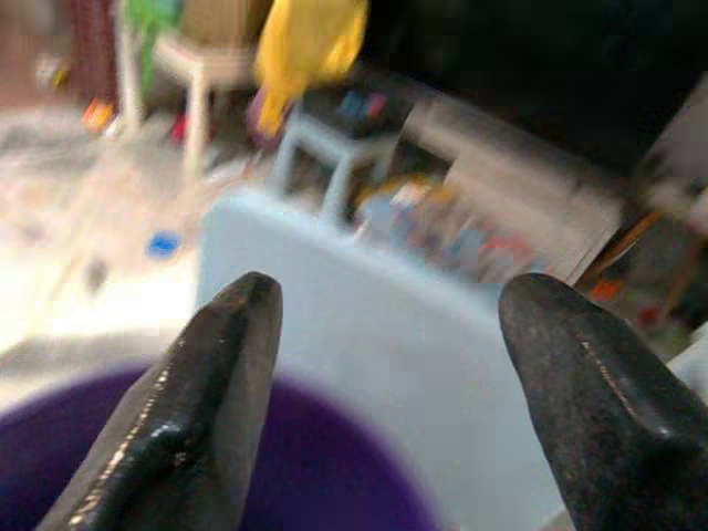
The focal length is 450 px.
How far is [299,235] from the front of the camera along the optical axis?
0.33 m

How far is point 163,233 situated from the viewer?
3.873 feet

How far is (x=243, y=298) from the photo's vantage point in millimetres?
82

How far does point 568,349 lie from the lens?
73 millimetres

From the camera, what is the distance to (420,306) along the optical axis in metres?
0.30

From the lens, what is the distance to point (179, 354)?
6.5 centimetres

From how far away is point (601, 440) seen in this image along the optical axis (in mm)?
64

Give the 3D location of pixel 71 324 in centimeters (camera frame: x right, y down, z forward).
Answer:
(-57.8, 12.3, 90.7)

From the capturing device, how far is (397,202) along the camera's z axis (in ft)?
3.36

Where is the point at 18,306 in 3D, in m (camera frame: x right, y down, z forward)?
(-0.687, 0.087, 0.909)

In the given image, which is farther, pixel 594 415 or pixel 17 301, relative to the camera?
pixel 17 301

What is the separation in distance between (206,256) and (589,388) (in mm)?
342

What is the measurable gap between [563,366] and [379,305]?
24.3 cm

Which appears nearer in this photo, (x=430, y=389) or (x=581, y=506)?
(x=581, y=506)

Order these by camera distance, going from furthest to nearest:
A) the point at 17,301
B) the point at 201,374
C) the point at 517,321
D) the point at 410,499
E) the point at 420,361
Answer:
the point at 17,301 → the point at 420,361 → the point at 410,499 → the point at 517,321 → the point at 201,374

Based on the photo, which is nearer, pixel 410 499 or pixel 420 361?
pixel 410 499

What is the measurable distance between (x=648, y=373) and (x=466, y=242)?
120.0cm

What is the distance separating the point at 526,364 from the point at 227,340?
5.8 cm

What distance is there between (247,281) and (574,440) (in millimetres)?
66

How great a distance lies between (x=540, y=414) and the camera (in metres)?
0.08

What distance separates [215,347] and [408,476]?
19.9cm

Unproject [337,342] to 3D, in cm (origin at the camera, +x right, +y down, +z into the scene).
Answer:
(-1.2, 6.0, 34.4)

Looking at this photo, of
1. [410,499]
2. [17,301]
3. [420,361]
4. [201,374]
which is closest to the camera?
[201,374]
